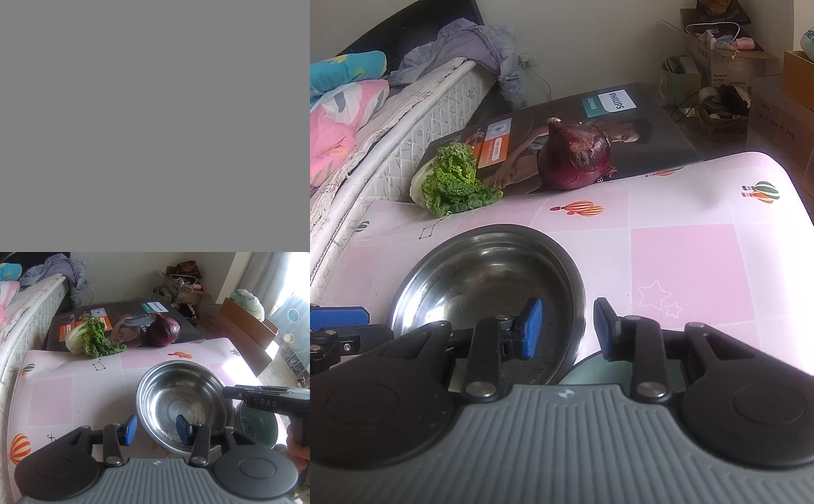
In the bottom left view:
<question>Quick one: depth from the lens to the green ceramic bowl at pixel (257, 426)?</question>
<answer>24.1 centimetres.</answer>
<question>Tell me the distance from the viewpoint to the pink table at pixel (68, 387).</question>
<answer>24.0 centimetres.</answer>
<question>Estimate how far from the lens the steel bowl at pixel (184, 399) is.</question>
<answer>26.5 centimetres.</answer>
